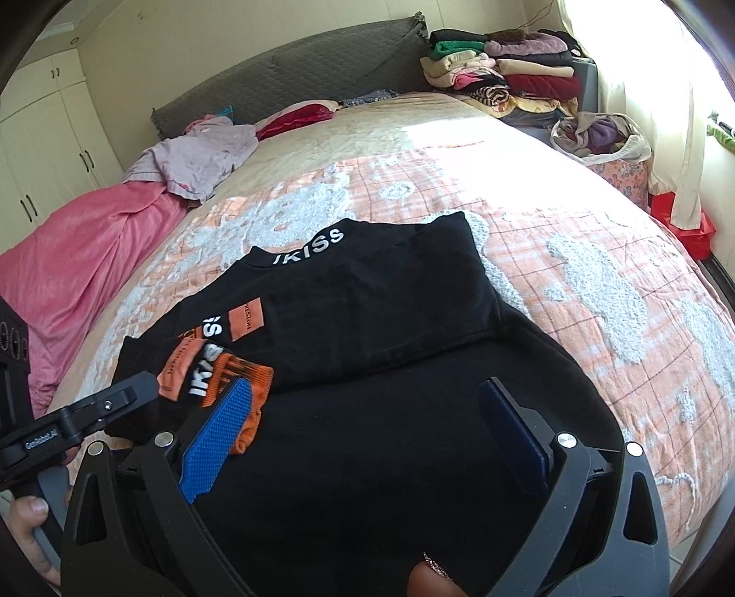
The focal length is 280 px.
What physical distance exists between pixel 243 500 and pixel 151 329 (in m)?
0.29

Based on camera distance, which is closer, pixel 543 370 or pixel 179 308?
pixel 543 370

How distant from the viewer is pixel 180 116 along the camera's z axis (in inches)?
58.31

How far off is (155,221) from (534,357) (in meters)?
0.91

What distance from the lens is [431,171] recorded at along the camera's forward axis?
0.47m

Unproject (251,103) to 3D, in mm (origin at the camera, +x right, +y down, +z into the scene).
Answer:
(-820, -1422, 1533)

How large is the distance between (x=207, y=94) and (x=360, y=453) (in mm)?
2394

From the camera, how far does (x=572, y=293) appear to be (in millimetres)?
216

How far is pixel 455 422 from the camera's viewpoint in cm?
16.3

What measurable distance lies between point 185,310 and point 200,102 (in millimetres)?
2144

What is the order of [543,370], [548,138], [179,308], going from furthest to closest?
[548,138] > [179,308] > [543,370]

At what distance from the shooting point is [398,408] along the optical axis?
0.18m

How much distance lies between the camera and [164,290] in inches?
16.12

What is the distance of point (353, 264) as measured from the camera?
30.6 cm

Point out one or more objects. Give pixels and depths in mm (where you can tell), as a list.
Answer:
- pink blanket (87,257)
- lilac garment (198,156): 834 mm
- grey headboard (294,83): 1475 mm

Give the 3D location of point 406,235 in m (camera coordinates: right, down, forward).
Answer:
(0.049, -0.079, 0.329)

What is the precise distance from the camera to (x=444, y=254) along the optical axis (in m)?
0.28

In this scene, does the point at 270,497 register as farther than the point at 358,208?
No
